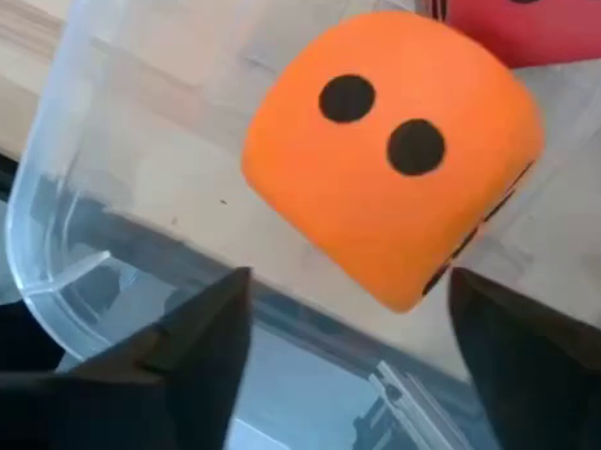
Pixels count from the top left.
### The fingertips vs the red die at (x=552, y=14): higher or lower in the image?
lower

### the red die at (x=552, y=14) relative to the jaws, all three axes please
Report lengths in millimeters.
60 right; 68 up; 43 forward

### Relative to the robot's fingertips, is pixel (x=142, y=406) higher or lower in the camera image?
lower

